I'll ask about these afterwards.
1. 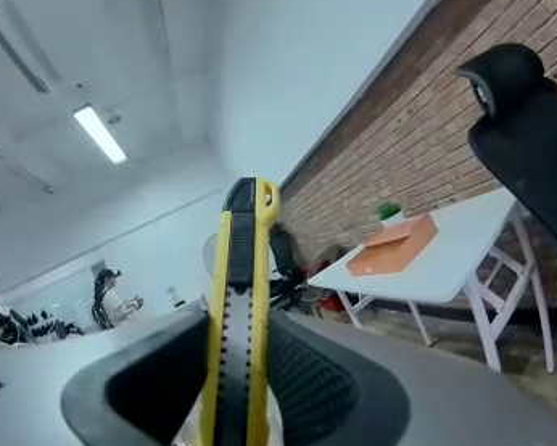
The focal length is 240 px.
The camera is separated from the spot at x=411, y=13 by 0.68 meters.
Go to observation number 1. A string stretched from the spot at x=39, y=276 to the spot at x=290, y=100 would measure 4.68 meters.
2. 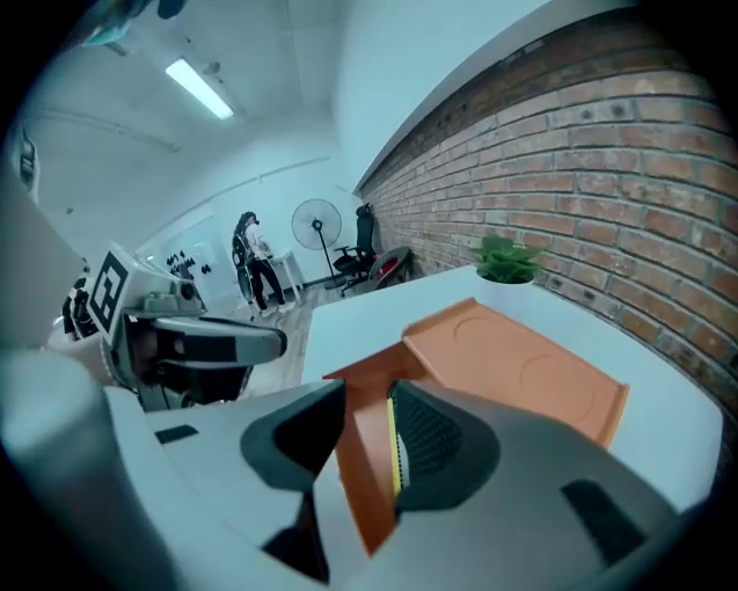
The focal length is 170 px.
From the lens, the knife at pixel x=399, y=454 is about 0.14 meters away.
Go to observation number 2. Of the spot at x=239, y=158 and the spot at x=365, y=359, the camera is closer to the spot at x=365, y=359.
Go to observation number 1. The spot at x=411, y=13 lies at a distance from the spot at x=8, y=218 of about 5.74 meters.
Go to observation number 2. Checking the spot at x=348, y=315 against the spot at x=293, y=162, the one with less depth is the spot at x=348, y=315.
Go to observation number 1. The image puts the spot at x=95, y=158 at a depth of 3.09 meters.
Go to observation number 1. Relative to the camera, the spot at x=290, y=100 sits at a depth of 1.60 meters.
